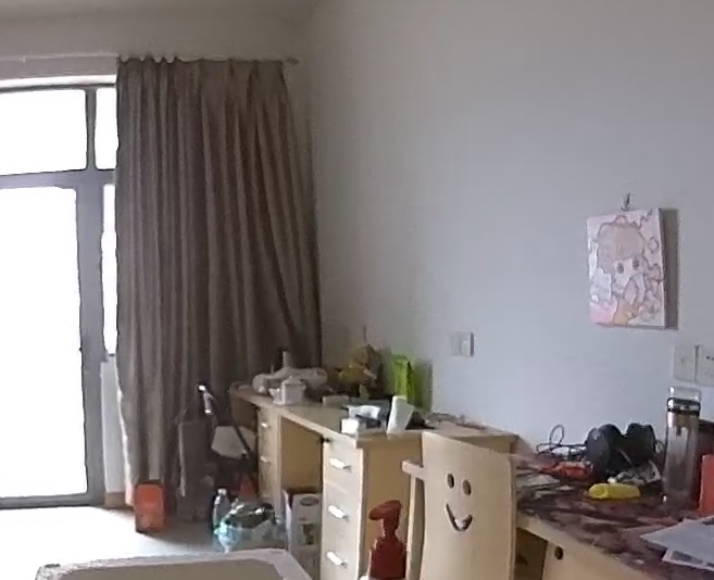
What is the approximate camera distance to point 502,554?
117.2 cm

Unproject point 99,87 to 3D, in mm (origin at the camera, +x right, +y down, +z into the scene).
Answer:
(-1471, -1319, 3799)

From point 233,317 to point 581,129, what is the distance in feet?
8.18

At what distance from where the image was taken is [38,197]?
3.63 meters

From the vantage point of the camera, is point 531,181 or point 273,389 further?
point 273,389

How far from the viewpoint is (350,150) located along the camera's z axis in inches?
138.94

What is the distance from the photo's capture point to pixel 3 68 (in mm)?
3475

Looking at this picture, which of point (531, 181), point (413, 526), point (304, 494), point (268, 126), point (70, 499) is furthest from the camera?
point (268, 126)

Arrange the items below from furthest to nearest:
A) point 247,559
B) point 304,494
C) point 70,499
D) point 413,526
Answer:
point 70,499, point 304,494, point 413,526, point 247,559

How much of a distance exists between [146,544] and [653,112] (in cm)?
281.5

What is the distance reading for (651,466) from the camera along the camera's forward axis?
138.3 centimetres

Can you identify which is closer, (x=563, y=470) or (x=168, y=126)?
(x=563, y=470)

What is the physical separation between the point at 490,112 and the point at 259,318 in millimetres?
2077

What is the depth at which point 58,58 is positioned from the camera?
3.59 meters

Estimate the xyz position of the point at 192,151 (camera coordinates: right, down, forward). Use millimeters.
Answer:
(-912, -838, 3819)

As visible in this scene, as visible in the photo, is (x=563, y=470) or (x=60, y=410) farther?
(x=60, y=410)

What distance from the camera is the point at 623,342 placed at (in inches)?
66.77

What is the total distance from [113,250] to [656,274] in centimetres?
303.5

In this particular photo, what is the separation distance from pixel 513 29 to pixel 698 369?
1255mm

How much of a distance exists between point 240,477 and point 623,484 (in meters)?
2.25

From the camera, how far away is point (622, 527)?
1057mm

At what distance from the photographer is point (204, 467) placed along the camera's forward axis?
3.20 meters

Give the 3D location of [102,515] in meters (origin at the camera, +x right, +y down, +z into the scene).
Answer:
(-1.387, 1.223, 3.327)
